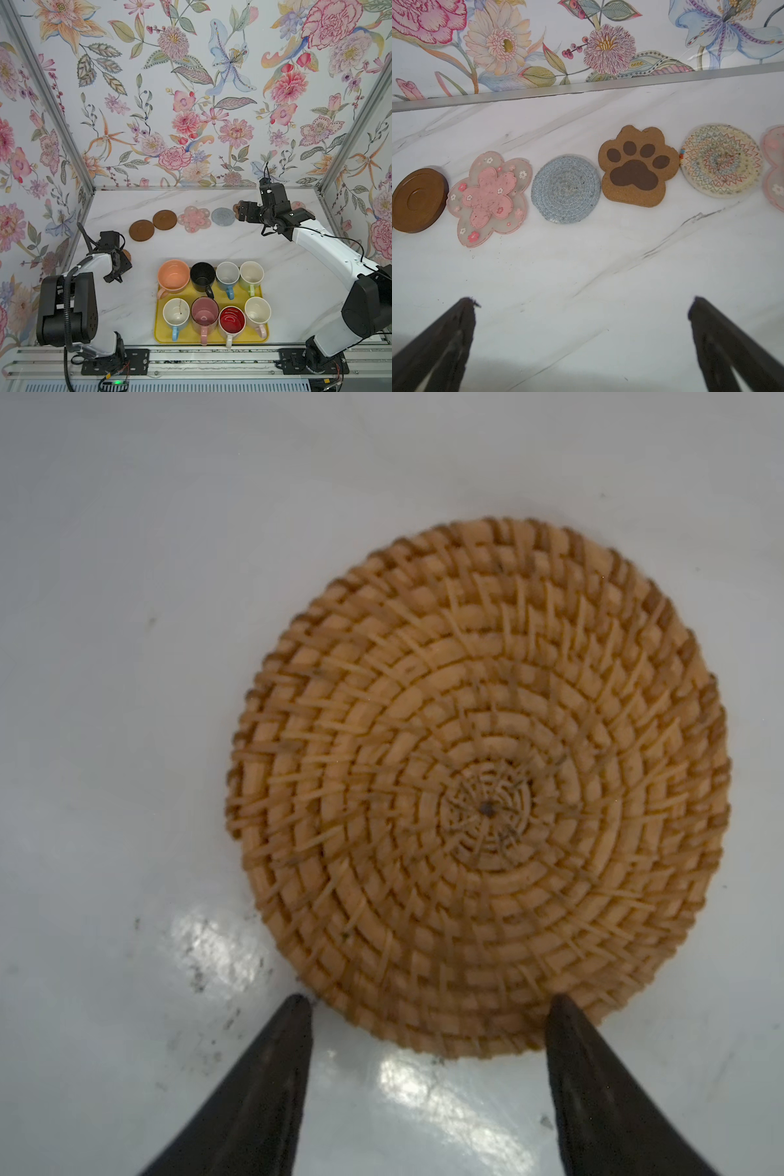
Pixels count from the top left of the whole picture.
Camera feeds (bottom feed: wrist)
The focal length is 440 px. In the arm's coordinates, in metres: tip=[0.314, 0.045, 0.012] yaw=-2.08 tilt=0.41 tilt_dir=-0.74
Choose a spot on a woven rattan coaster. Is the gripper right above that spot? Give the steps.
Woven rattan coaster: at (477, 793)
Where the gripper would land: (425, 1025)
Offset right in the picture ≈ 0.012 m
Offset up in the picture ≈ 0.047 m
Picture right, in the arm's axes = (cos(yaw), sin(yaw)) = (cos(-2.08), sin(-2.08)) = (-0.487, -0.873)
Picture up, in the arm's axes = (-sin(yaw), cos(yaw)) = (0.873, -0.487)
Move = offset right · picture right + offset up · picture up = 0.012 · (-0.487, -0.873) + 0.047 · (0.873, -0.487) = (0.035, -0.033) m
New position = tip + move = (0.314, 0.045) + (0.035, -0.033) = (0.349, 0.012) m
Distance to move = √(0.035² + (-0.033)²) = 0.048 m
Lined up (within 0.02 m)? 0.048 ≥ 0.02, so no
